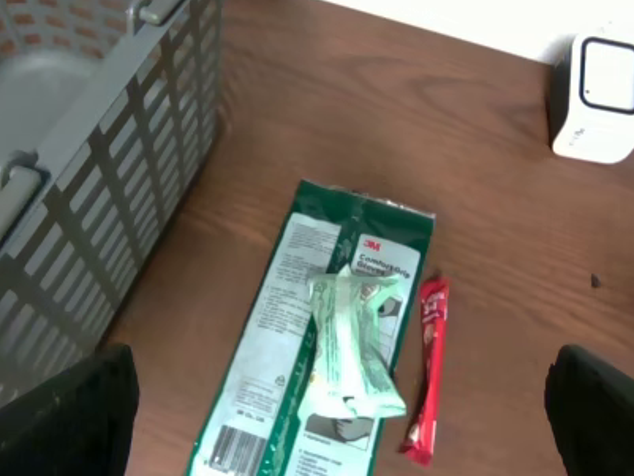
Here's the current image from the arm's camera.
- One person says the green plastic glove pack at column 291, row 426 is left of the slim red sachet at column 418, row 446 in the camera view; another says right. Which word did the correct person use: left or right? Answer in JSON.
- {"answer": "left"}
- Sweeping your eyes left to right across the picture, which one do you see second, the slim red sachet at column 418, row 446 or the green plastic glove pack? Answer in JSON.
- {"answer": "the slim red sachet"}
